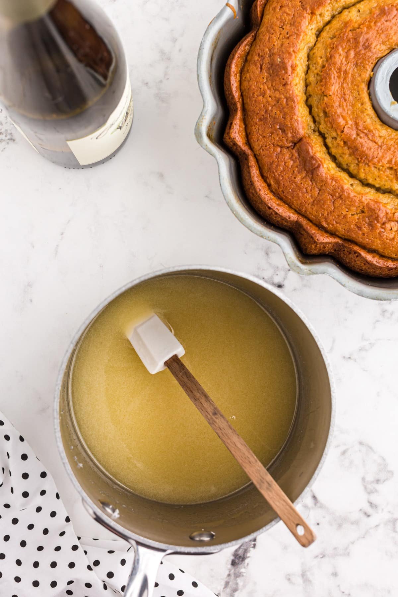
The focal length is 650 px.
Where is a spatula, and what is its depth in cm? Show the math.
Position in the image: (168, 358)
Endpoints: (139, 323), (311, 542)
Span in the image = √((311 - 139)² + (542 - 323)²) = 278 px
Physical span ≈ 18.2 cm
Depth = focal length × physical span / span in the image = 650 × 18.2 / 278 = 42.6 cm
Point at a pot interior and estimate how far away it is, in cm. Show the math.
Position in the image: (243, 501)
Endpoints: (121, 525), (324, 367)
Span in the image = √((324 - 121)² + (525 - 367)²) = 257 px
Physical span ≈ 17.2 cm
Depth = focal length × physical span / span in the image = 650 × 17.2 / 257 = 43.5 cm
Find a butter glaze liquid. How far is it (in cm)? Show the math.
Position in the image: (162, 409)
Endpoints: (103, 467), (264, 311)
Span in the image = √((264 - 103)² + (467 - 311)²) = 224 px
Physical span ≈ 16.1 cm
Depth = focal length × physical span / span in the image = 650 × 16.1 / 224 = 46.7 cm
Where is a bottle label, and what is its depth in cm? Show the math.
Position in the image: (105, 133)
Endpoints: (79, 163), (132, 98)
Span in the image = √((132 - 79)² + (163 - 98)²) = 84 px
Physical span ≈ 5.5 cm
Depth = focal length × physical span / span in the image = 650 × 5.5 / 84 = 42.6 cm
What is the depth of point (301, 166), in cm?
41.9
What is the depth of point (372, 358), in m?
0.525
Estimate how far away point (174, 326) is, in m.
0.473
